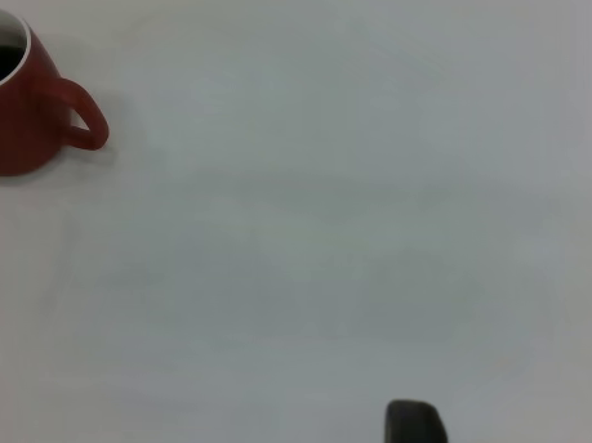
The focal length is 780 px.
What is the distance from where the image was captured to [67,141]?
564 millimetres

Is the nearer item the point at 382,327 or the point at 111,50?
the point at 382,327

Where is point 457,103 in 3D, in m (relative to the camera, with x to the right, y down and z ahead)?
(0.123, -0.090, 0.608)

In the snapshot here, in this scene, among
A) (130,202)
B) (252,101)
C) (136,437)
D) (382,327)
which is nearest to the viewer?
(136,437)

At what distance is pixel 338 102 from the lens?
607 millimetres

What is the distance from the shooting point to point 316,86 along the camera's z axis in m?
0.61

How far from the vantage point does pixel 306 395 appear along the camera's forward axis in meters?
0.49

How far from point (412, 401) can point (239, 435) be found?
11.0 centimetres

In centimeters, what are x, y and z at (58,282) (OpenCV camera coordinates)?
(-16.0, 4.1, 52.8)

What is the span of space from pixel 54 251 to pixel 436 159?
0.28m

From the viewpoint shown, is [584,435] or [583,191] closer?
[584,435]

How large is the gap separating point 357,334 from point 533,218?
15.5cm

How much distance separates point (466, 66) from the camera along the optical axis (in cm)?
62.7

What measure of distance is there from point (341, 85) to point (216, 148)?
0.369ft

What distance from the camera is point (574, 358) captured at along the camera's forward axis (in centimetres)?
50.7

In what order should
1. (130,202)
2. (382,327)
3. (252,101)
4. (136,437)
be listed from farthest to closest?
(252,101) > (130,202) > (382,327) > (136,437)

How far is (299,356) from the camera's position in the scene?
0.50m

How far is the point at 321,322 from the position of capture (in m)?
0.52

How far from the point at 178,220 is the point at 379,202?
144 millimetres

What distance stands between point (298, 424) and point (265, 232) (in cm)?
13.8

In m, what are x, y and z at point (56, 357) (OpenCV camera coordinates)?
(-0.154, 0.088, 0.501)

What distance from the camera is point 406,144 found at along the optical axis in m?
0.59
